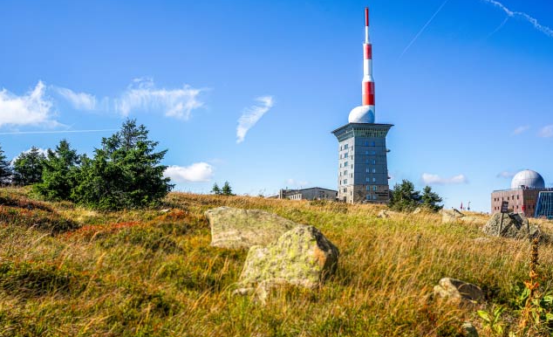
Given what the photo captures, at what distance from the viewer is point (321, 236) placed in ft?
23.0

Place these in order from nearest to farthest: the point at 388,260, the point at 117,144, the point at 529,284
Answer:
the point at 529,284 → the point at 388,260 → the point at 117,144

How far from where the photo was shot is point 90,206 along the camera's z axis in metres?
17.7

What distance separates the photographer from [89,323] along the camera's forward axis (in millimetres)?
4132

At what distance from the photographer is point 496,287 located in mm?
8460

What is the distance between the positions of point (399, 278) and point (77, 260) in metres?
6.23

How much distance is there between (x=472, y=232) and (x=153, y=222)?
1290 centimetres

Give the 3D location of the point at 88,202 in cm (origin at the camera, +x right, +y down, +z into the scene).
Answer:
(-934, 172, 1797)

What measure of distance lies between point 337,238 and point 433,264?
2.66 metres

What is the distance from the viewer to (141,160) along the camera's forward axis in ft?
61.6

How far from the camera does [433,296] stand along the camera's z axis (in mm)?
6921

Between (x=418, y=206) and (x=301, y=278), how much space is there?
27989mm

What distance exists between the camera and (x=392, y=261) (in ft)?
27.4

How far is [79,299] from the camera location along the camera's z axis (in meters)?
4.82

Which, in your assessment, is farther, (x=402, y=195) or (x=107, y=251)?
(x=402, y=195)

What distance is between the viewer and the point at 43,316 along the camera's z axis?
4.28 m

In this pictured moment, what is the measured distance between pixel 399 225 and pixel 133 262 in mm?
10728

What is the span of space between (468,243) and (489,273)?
3.45 m

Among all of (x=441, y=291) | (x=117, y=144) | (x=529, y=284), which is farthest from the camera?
(x=117, y=144)

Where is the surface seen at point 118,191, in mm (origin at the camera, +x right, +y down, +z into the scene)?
(-7929, 1162, 18161)

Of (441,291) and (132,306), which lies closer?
(132,306)

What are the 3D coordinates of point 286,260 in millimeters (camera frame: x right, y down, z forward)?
(173, 1643, 6623)

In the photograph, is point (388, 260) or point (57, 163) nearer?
point (388, 260)
